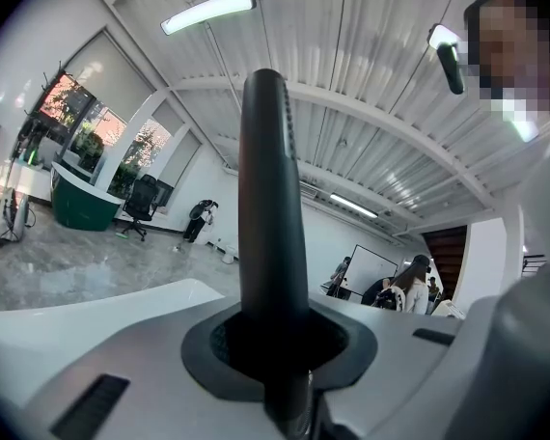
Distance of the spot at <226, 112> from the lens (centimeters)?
245.6
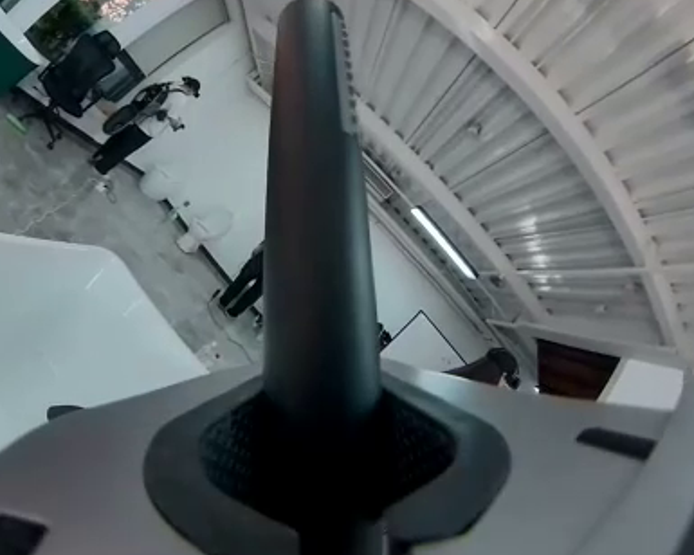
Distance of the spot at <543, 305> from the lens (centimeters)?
318.9
